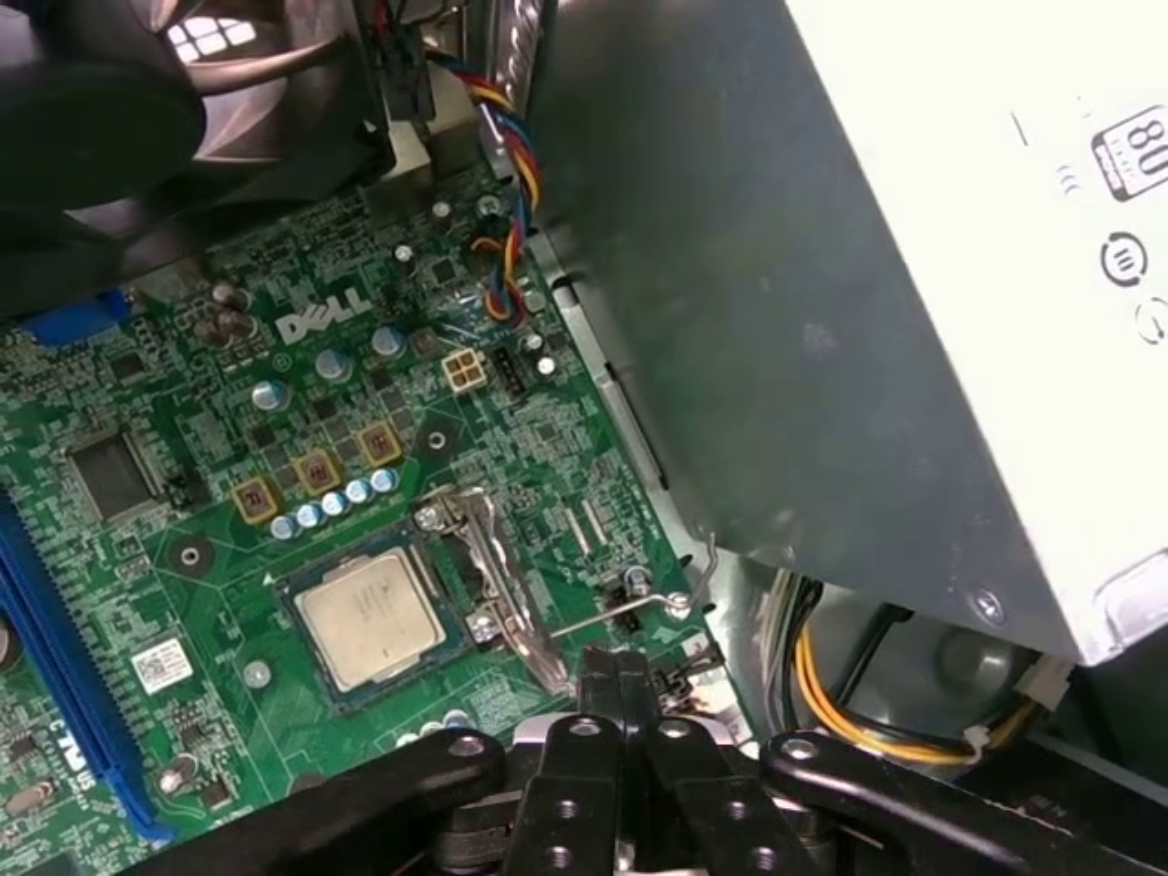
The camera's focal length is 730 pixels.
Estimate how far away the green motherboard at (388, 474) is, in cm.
20.4
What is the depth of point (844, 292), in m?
0.095
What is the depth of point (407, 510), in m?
0.210
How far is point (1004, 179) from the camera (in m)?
0.083
